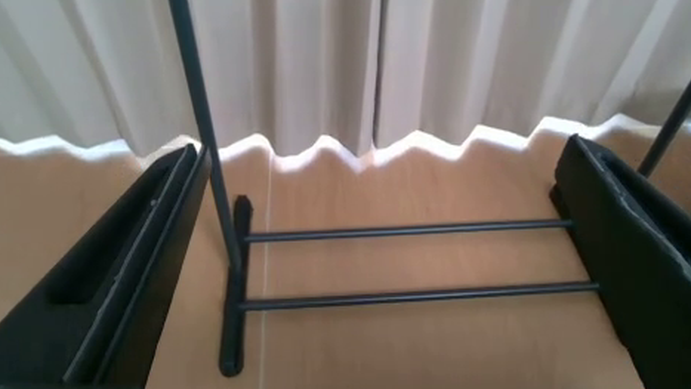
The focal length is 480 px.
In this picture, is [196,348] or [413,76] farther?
[413,76]

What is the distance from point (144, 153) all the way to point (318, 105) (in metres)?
0.448

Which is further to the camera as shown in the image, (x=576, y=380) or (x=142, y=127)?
(x=142, y=127)

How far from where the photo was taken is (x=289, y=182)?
1.179 metres

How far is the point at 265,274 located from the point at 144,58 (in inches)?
21.02

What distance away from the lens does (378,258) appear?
3.395ft

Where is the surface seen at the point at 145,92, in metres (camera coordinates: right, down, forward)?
(-0.456, -0.234, 1.092)

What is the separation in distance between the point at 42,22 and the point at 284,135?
1.806 ft

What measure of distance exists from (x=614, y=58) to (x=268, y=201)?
2.914ft

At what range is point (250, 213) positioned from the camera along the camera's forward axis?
1098mm

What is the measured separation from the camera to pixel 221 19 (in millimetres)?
958

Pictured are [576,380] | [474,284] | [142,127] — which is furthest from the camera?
[142,127]

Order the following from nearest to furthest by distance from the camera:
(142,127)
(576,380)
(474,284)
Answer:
(576,380) → (474,284) → (142,127)

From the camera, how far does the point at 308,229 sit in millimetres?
1081

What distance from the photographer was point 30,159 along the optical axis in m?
1.233

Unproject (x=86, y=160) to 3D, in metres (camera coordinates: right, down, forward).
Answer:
(-0.665, -0.088, 1.232)

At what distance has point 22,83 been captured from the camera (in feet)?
3.586

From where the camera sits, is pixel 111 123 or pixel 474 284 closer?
pixel 474 284

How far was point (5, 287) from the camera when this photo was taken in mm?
971

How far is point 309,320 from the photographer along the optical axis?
93.4cm

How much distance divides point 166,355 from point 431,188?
2.236 ft

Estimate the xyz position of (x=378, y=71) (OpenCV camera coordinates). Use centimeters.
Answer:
(7.3, -27.3, 106.1)

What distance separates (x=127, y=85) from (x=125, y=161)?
9.03 inches
